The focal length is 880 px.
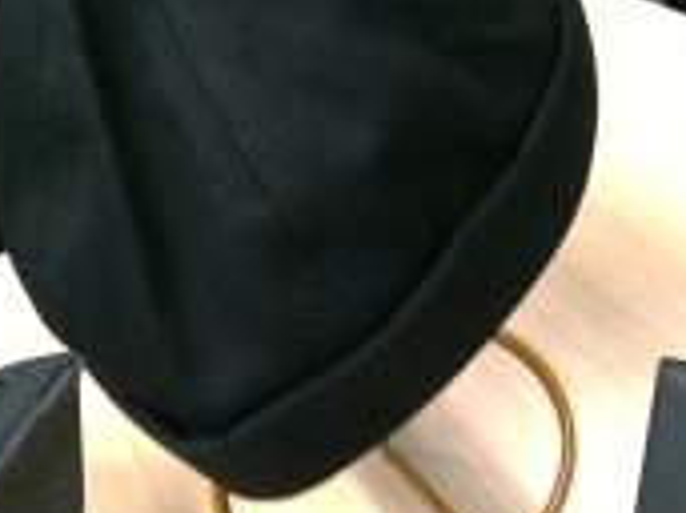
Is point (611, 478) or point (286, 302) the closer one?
point (286, 302)

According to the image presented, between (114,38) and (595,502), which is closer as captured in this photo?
(114,38)

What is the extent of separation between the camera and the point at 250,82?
18.8 centimetres

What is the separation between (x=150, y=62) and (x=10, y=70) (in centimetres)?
4.3

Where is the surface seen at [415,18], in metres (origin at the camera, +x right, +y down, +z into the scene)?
(0.015, -0.050, 0.191)

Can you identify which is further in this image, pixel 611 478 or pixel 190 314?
pixel 611 478

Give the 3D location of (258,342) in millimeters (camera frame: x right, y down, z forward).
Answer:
(-19, 20, 196)

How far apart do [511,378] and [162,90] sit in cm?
24.5

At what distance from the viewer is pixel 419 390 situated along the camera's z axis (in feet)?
0.70

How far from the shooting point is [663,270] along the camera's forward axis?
0.41 m

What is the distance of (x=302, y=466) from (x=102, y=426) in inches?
9.85

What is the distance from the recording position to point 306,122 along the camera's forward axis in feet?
0.61

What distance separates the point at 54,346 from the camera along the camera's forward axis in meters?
0.49

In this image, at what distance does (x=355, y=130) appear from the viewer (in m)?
0.19

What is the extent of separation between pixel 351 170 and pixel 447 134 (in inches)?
0.92

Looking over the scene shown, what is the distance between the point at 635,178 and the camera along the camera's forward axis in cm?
46.3

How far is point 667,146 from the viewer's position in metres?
0.47
